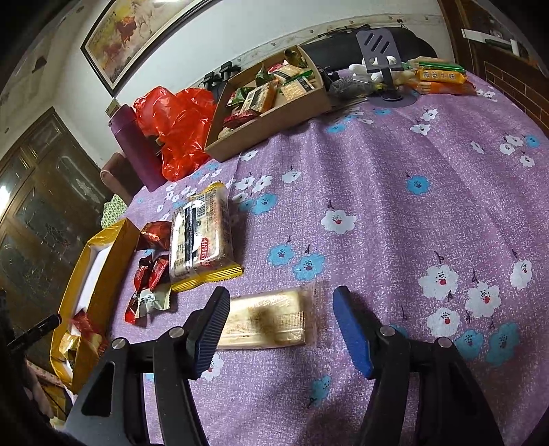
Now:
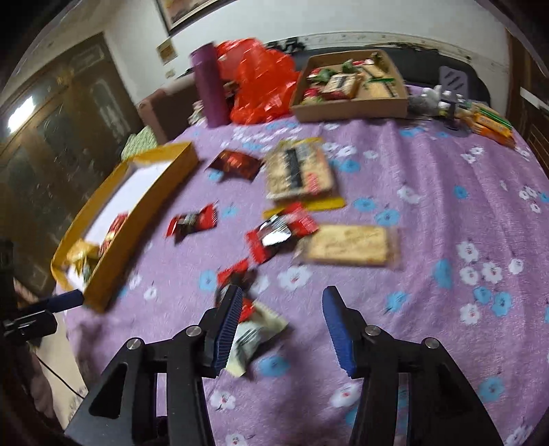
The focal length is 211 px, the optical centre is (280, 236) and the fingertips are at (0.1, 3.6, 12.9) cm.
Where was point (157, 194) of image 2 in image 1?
[108, 280]
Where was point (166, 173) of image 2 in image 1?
[109, 257]
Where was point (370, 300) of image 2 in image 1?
[288, 391]
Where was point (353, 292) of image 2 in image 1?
[268, 381]
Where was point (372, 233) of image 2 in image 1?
[282, 303]
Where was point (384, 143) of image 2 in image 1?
[306, 155]
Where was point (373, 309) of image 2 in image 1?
[293, 401]
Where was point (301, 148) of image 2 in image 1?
[200, 202]
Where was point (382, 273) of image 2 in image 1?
[303, 353]
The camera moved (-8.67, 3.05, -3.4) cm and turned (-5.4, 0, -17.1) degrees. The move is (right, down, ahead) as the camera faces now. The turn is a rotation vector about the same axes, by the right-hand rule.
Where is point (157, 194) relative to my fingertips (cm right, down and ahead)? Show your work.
Same point in image 1: (108, 280)
Lens distortion: too large to triangulate
Depth ≈ 26.9 cm
Right of the camera ≈ -18.1 cm
Down from the camera ≈ -6.2 cm
Offset = (right, down, depth) - fingertips = (-18.1, -6.2, 26.9) - (0.1, 3.6, 12.9) = (-18.2, -9.8, 14.0) cm
Between the fingers? no
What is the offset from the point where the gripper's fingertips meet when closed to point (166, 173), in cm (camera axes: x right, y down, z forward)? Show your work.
Same point in image 1: (109, 257)
Lens distortion: too large to triangulate
Depth ≈ 27.9 cm
Right of the camera ≈ -17.4 cm
Down from the camera ≈ -9.6 cm
Offset = (right, down, depth) - fingertips = (-17.4, -9.6, 27.9) - (0.1, 3.6, 12.9) = (-17.5, -13.2, 15.0) cm
Between the fingers? no
